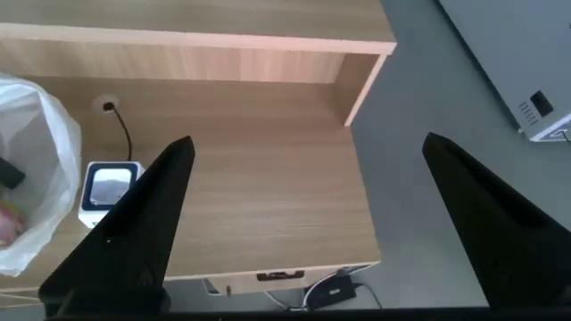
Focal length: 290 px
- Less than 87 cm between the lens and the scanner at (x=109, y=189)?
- Yep
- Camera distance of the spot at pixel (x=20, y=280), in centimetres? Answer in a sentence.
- Measured from the camera, the spot at pixel (x=20, y=280) is 50.8 cm away.
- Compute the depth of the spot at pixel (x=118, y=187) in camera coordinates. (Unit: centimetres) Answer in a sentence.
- Along the camera's viewing axis, the spot at pixel (x=118, y=187) is 57.3 cm out.
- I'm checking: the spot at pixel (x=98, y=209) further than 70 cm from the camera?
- Nope
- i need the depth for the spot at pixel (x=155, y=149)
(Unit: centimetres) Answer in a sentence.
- Relative to the camera, the spot at pixel (x=155, y=149) sits at a depth of 64.6 cm.
